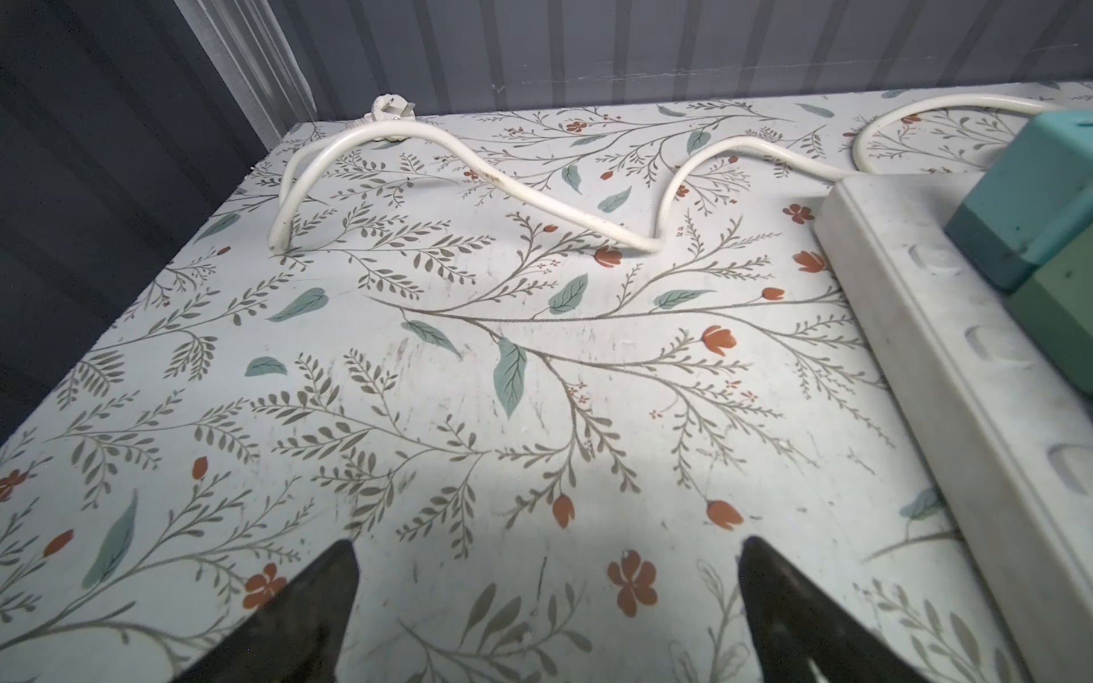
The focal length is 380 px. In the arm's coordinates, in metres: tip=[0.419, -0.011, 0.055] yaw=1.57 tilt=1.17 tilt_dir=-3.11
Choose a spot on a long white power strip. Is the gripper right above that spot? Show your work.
Long white power strip: pixel (996, 416)
Where the gripper would land: (556, 588)
Error right in the image ≈ 0.141 m
Error up in the image ≈ 0.037 m
Image right, in the arm's axes = (cos(yaw), sin(yaw)) = (cos(1.57), sin(1.57)) = (0.001, 1.000)
Image up, in the arm's axes = (-sin(yaw), cos(yaw)) = (-1.000, 0.001)
Move = error right × image right + error up × image up = 0.141 × (0.001, 1.000) + 0.037 × (-1.000, 0.001) = (-0.037, 0.141) m
New position = tip + move = (0.419, -0.011) + (-0.037, 0.141) = (0.382, 0.130) m
Distance to move = √((-0.037)² + 0.141²) = 0.146 m
Lined up (within 0.02 m)? 0.146 ≥ 0.02, so no
